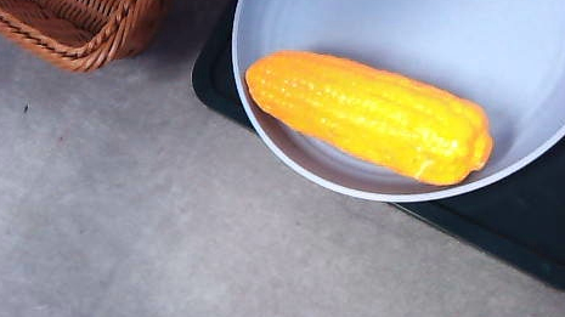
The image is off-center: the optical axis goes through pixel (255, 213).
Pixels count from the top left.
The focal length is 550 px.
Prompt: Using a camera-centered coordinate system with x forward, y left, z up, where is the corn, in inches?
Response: (10.3, -2.7, 1.7)

